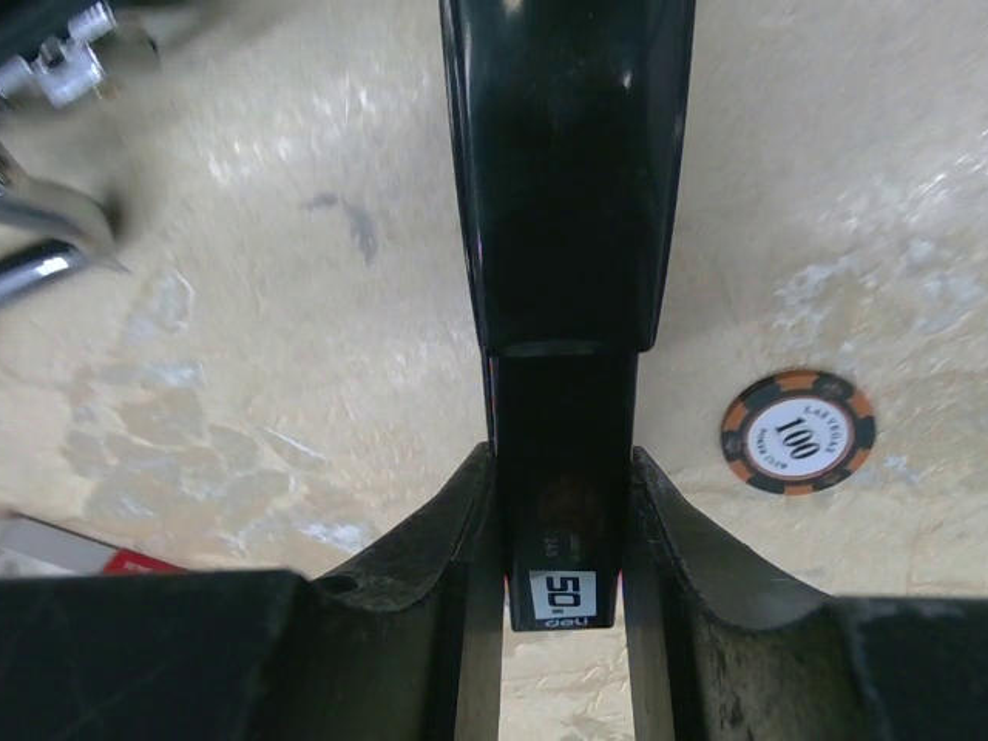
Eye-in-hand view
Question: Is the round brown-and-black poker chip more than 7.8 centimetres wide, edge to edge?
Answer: No.

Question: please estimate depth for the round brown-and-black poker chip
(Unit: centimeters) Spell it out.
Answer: Eighteen centimetres.

